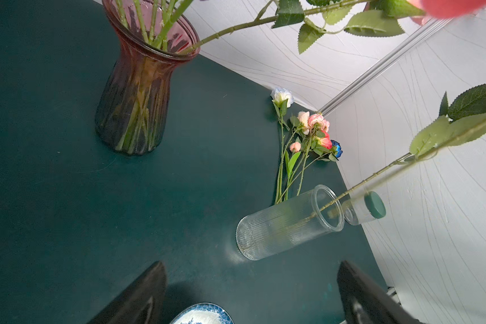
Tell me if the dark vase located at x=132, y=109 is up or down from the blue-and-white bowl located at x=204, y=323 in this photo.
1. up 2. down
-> 1. up
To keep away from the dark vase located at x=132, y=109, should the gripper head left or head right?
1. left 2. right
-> 2. right
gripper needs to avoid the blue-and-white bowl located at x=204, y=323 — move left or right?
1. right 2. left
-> 1. right
